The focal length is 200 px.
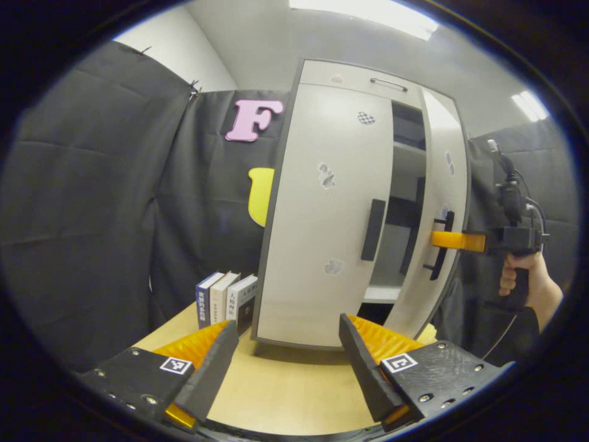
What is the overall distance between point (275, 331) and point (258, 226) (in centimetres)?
59.8

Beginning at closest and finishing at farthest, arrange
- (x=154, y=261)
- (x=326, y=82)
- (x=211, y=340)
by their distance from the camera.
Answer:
(x=211, y=340) → (x=326, y=82) → (x=154, y=261)

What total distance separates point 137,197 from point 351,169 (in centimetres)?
93.2

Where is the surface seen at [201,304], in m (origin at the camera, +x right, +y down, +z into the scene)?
(-0.286, 0.295, 0.508)

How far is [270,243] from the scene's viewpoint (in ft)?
1.502

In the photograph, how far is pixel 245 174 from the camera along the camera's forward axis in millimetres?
966

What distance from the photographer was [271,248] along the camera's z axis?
0.459 meters

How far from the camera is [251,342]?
59.0 cm

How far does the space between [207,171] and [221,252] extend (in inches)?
19.72

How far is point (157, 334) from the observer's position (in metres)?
0.469

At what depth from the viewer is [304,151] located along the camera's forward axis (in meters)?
0.435

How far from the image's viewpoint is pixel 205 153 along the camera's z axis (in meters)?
0.945

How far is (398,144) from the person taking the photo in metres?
0.445

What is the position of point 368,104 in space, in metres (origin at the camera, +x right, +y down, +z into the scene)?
(0.203, -0.357, 0.414)

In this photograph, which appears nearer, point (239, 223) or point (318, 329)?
point (318, 329)

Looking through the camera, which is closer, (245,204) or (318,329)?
(318,329)

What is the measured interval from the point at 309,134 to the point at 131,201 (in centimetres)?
85.1

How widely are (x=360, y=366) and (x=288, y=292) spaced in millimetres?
405

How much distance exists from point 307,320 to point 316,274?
160 millimetres

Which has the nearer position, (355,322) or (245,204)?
(355,322)

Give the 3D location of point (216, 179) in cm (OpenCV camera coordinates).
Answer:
(-40.8, -24.9, 95.0)

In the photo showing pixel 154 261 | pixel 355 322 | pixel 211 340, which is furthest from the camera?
pixel 154 261

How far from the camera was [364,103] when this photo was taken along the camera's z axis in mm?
414
